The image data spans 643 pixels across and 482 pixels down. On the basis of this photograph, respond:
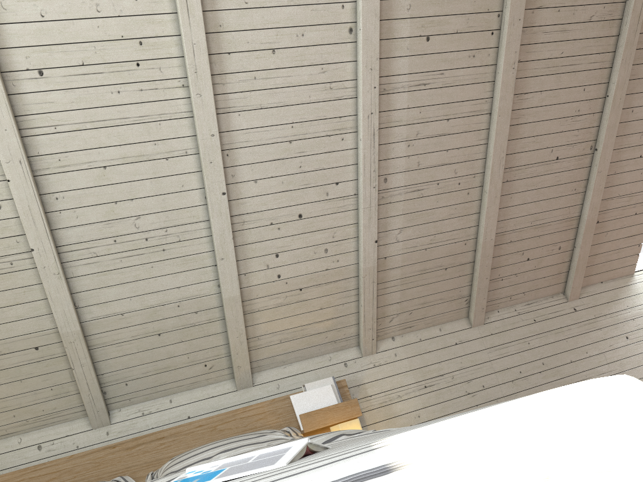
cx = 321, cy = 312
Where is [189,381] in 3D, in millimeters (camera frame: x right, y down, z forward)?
(-562, 294, 2346)

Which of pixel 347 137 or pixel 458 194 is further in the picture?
pixel 458 194

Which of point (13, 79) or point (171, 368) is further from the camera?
point (171, 368)

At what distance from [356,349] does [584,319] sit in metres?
1.28

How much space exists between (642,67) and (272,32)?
1.70 m

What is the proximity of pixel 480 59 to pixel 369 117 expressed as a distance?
0.51 meters

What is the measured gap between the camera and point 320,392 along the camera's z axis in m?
2.34

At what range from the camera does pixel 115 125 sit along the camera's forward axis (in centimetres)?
178

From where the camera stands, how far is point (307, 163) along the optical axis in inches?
81.7

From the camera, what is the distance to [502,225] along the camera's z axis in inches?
101

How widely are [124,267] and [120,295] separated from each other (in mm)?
113

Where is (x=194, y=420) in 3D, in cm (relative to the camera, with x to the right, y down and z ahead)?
(-54, 46, 233)

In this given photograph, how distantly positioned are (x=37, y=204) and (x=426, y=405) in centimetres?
180

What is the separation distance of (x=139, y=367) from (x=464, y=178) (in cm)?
157

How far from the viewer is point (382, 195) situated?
7.41 feet

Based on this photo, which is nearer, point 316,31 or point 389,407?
point 316,31

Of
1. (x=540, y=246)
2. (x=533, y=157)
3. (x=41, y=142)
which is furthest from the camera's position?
(x=540, y=246)

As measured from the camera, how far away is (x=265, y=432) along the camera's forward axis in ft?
6.84

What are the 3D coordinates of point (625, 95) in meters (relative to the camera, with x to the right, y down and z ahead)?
(1.33, -0.95, 2.42)

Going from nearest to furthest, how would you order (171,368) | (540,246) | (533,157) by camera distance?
1. (171,368)
2. (533,157)
3. (540,246)

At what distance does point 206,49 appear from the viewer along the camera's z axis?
173 cm

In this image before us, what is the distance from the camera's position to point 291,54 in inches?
73.6

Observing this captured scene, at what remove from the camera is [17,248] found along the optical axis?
184cm
